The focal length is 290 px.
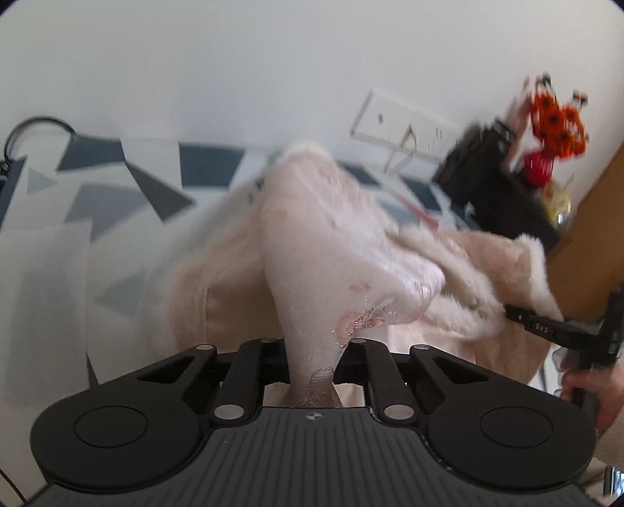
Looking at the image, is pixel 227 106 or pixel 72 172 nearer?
pixel 72 172

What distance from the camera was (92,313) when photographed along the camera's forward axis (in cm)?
19.5

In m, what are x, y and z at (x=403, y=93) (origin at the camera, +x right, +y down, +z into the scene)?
(0.174, -0.315, 0.476)

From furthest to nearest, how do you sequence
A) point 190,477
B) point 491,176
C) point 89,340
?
point 491,176, point 89,340, point 190,477

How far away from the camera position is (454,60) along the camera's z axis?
0.433m

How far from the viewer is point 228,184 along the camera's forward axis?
1.249 ft

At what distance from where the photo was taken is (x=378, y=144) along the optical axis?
0.558 meters

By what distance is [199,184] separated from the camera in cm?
35.9

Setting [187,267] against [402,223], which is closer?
[187,267]

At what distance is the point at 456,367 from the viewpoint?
0.080 meters

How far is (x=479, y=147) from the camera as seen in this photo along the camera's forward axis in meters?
0.585

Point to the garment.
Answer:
(335, 242)

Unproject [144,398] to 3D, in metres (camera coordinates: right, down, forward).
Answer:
(-0.043, 0.036, 0.058)

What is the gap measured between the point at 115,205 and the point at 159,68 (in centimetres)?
20.7

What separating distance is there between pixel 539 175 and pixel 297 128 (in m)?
0.657

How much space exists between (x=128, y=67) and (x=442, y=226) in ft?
2.079

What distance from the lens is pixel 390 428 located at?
2.14 inches

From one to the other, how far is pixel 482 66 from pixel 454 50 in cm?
10.2
